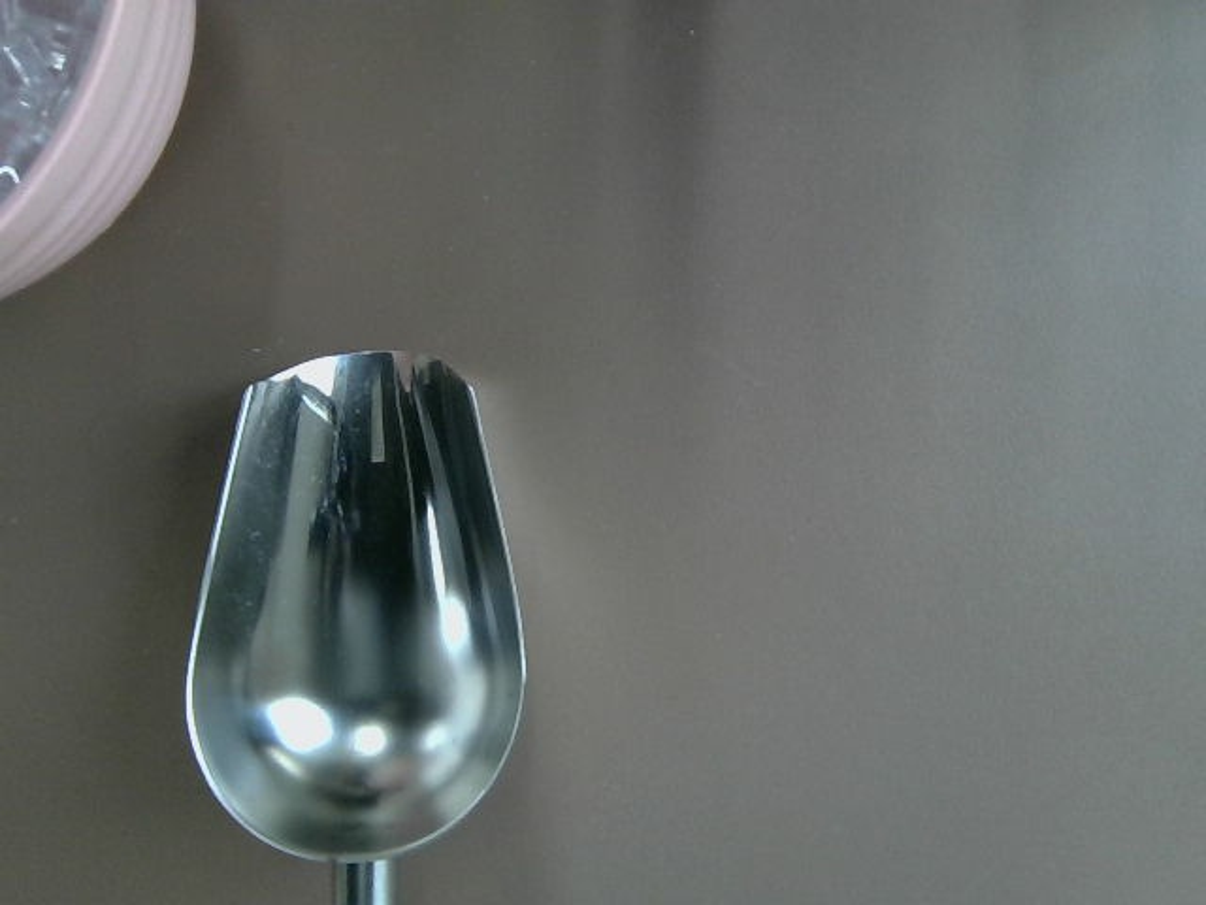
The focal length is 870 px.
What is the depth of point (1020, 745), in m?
0.290
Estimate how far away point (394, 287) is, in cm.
28.2
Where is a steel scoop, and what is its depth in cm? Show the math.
Position in the image: (360, 641)
Endpoints: (195, 628), (521, 628)
Size in pixels = 521 − 195 = 326 px
Physical size ≈ 9.5 cm
Distance = focal length × physical size ÷ size in pixels = 870 × 9.5 ÷ 326 = 25.4 cm
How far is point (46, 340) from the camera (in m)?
0.284
